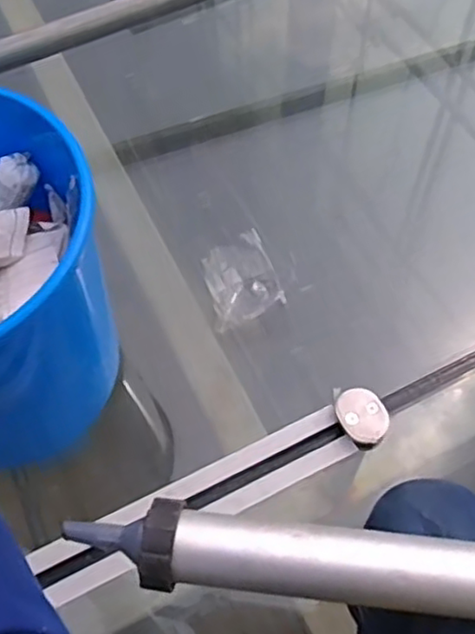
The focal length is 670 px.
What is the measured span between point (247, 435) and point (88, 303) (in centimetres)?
72.9

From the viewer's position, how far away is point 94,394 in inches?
36.17

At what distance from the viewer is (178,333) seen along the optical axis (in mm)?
1474

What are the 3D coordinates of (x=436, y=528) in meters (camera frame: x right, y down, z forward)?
(0.165, 0.176, 0.570)

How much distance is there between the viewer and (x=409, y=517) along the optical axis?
0.585m

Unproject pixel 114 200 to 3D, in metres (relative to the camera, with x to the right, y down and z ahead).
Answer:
(-0.307, -0.293, 1.680)

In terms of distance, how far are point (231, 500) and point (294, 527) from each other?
0.345 metres

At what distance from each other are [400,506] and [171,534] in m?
0.210

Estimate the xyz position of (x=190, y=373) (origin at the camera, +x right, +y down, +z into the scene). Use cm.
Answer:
(-10.1, 12.1, 145.5)

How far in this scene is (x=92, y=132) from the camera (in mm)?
1836

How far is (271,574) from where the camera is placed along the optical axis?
1.674 feet

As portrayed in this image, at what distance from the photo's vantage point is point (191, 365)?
4.791 ft

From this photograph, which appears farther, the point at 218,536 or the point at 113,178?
the point at 113,178

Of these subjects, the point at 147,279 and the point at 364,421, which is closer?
the point at 364,421

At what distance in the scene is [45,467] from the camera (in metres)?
0.925

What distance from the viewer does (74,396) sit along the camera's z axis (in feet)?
2.936

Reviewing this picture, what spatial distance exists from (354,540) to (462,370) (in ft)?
1.595

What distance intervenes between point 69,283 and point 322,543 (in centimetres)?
39.6

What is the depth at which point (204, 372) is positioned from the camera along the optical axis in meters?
1.454

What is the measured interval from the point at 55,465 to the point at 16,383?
19.7cm

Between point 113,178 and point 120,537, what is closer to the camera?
point 120,537

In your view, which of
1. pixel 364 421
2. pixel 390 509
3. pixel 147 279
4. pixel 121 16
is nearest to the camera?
pixel 390 509

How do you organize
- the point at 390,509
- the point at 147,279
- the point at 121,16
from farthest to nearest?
the point at 147,279 > the point at 121,16 > the point at 390,509
